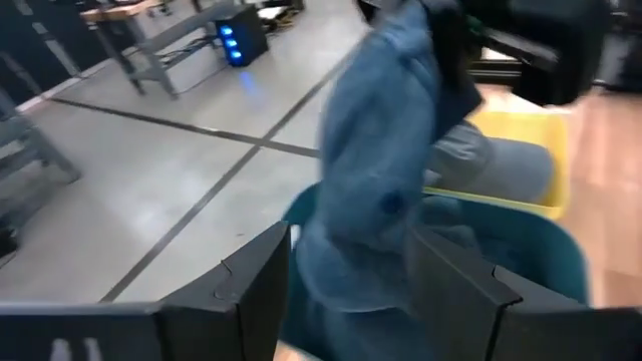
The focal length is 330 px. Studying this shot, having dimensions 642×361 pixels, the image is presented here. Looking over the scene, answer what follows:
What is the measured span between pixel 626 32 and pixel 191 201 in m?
2.02

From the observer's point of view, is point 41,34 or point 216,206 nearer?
point 216,206

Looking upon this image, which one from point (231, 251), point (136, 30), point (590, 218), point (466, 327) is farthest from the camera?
point (136, 30)

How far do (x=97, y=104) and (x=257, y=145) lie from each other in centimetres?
248.2

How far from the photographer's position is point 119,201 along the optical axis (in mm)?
2173

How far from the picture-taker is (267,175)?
2.04 metres

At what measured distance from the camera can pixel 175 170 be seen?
230.2cm

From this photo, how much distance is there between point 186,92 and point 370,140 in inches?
140.07

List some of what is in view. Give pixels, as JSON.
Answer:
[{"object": "hat", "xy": [386, 170]}]

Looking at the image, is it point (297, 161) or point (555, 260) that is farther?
point (297, 161)

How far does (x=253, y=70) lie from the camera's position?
11.073 ft

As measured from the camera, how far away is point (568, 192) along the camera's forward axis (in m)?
0.45

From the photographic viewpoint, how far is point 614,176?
17.73 inches

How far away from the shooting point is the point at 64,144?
2982mm

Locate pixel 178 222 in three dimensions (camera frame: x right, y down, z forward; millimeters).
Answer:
(-851, 226, 1898)

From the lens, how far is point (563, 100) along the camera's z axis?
0.566ft

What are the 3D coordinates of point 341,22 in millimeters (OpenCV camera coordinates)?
(221, -1931, 3877)

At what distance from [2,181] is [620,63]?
3537 millimetres
